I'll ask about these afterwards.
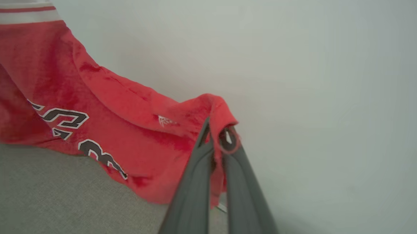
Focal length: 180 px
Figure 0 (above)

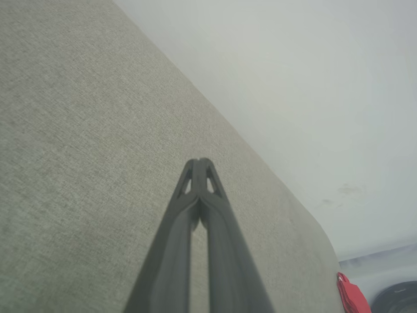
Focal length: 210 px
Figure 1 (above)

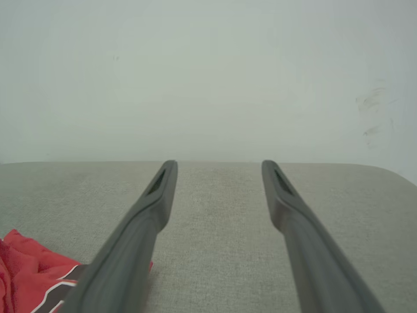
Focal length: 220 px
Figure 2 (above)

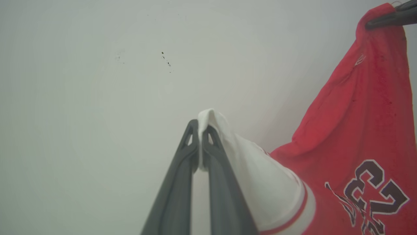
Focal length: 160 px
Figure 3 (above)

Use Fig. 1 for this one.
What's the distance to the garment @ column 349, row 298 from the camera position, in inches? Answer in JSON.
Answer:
{"answer_in": 18.6}
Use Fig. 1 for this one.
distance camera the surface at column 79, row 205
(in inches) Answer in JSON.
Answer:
{"answer_in": 6.2}
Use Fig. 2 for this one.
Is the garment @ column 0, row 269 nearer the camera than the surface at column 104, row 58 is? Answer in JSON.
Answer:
{"answer": true}
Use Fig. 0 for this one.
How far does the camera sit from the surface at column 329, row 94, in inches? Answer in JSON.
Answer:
{"answer_in": 9.2}
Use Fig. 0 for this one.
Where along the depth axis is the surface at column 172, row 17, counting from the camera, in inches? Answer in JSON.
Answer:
{"answer_in": 10.7}
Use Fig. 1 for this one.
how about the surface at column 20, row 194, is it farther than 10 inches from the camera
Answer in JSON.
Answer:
{"answer": false}
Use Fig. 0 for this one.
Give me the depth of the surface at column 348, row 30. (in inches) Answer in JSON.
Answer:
{"answer_in": 7.4}
